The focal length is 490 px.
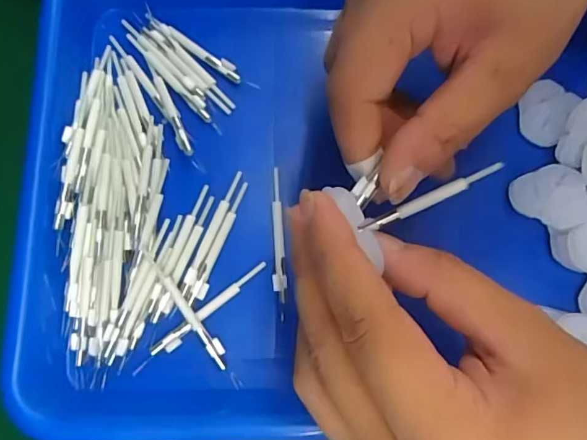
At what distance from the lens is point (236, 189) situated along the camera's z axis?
25.9cm

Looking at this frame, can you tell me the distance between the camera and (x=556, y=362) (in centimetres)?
15.8

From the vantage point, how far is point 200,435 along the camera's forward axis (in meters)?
0.21

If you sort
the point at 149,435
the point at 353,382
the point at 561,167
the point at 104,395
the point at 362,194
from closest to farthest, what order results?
the point at 353,382 < the point at 362,194 < the point at 149,435 < the point at 104,395 < the point at 561,167

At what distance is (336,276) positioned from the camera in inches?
6.01

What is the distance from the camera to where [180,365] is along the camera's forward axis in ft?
0.79

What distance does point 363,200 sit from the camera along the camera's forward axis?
0.599 feet

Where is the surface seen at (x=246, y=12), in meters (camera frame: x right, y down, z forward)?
(-0.028, -0.122, 0.284)

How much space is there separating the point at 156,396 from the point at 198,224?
0.09 m

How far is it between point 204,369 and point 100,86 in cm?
16.0

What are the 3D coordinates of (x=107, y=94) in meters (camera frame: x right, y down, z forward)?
(-0.101, -0.068, 0.261)

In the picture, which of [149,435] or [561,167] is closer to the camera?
[149,435]

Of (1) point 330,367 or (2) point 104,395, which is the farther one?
(2) point 104,395

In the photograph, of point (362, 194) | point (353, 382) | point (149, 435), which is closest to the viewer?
point (353, 382)

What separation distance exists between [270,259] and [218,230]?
3.1 centimetres

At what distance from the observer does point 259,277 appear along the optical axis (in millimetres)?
252

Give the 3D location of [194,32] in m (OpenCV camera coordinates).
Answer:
(-0.058, -0.108, 0.279)

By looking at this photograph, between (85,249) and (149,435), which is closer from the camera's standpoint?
(149,435)

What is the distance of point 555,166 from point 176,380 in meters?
0.22

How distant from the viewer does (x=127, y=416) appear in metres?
0.22

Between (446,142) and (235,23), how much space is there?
16.4 cm

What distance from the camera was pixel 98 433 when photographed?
0.696 ft

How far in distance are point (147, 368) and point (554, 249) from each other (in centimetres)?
21.6
